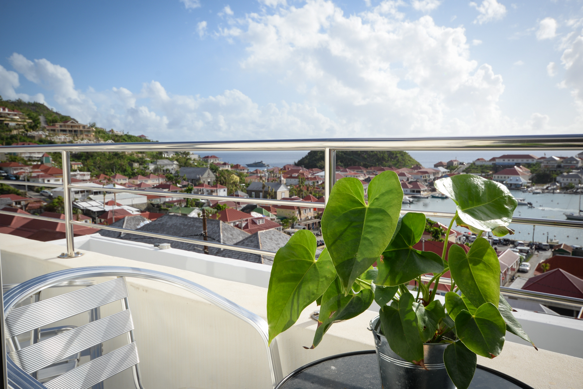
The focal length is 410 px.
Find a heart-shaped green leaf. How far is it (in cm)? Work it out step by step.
Location: (360, 223)
Opposite edges: (342, 288), (383, 171)
Size in the image = √((383 − 342)² + (288 − 171)²) = 124 px
Real size ≈ 20.9 cm
Depth = focal length × real size / size in the image = 410 × 20.9 / 124 = 69.1 cm
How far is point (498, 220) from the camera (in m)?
0.74
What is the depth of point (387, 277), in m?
0.74
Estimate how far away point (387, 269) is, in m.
0.75
